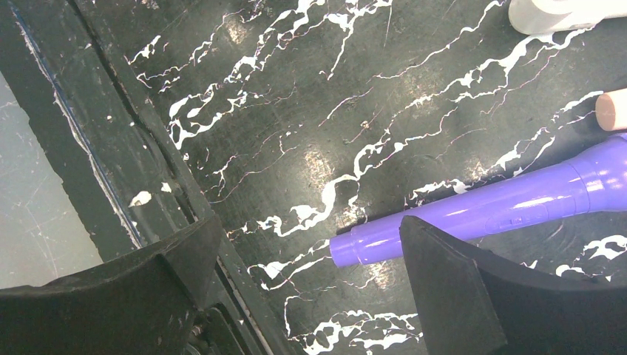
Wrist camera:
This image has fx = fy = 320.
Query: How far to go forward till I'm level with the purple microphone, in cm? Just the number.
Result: 3.9
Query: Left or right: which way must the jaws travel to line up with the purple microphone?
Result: right
